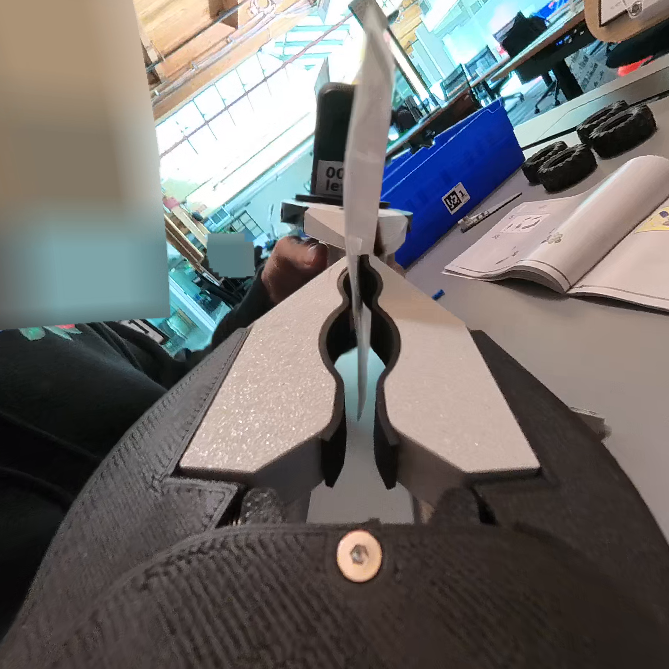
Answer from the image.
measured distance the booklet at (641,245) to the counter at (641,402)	12 cm
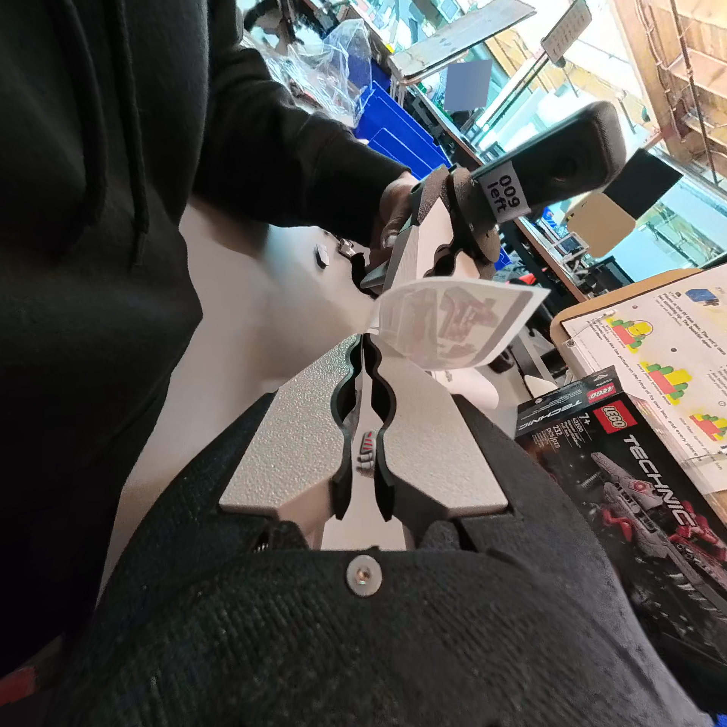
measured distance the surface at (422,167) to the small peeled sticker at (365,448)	61 cm
